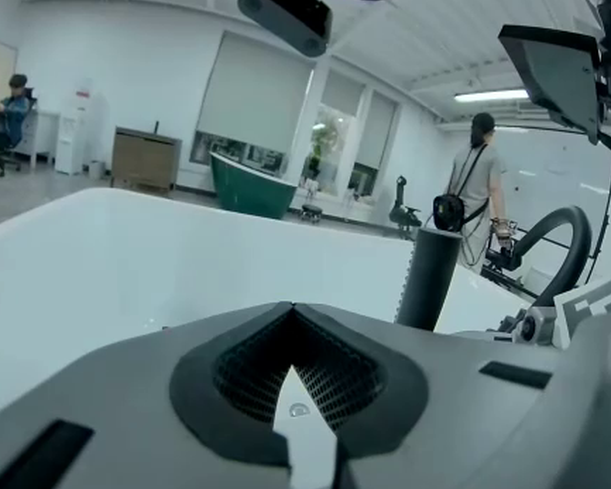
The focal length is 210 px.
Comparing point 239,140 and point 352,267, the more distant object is point 239,140.
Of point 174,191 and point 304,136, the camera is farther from point 304,136.
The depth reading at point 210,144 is 273 centimetres.
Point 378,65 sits 271 centimetres from the camera.
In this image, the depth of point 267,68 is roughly 248 centimetres.
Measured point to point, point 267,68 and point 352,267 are 330 centimetres apart.
